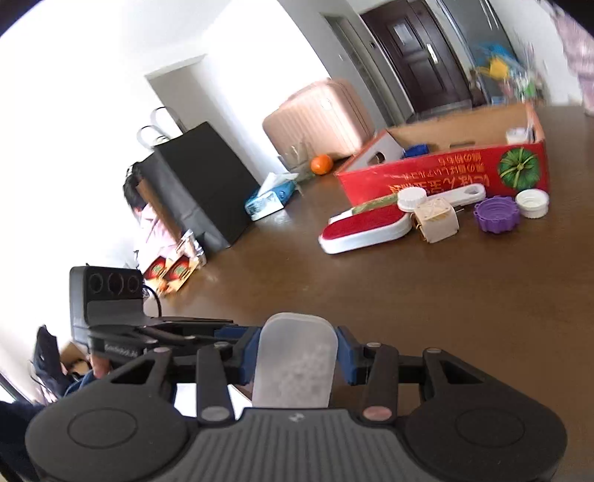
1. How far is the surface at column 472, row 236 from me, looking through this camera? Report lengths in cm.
27.0 cm
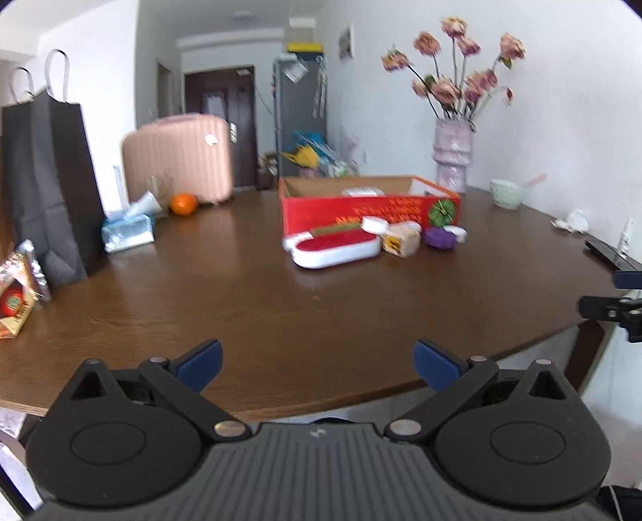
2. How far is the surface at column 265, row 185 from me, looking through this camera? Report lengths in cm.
441.1 cm
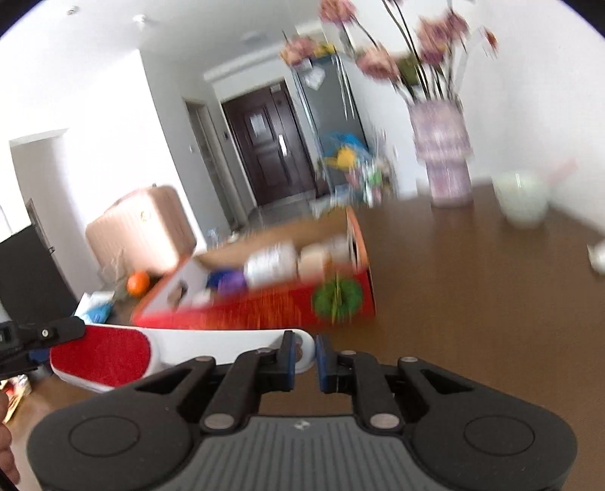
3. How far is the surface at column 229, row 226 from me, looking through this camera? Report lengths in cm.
377.9 cm
